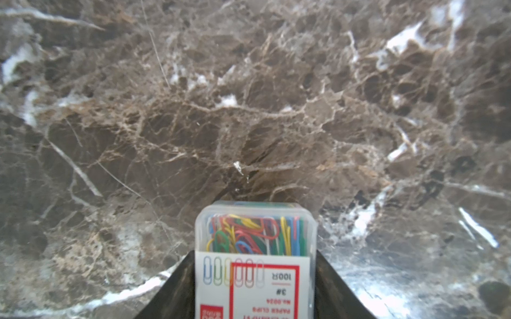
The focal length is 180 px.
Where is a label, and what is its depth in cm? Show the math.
Position in the image: (245, 286)
Opposite edges: (195, 285), (309, 285)
Size in pixels = 309 - 195 = 114 px
Actual size ≈ 4.7 cm
Distance from the camera = focal length · actual size / size in pixels = 180 · 4.7 / 114 = 7.4 cm
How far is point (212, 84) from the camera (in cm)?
9.8
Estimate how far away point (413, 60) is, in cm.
9.3
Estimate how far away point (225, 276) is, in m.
0.074
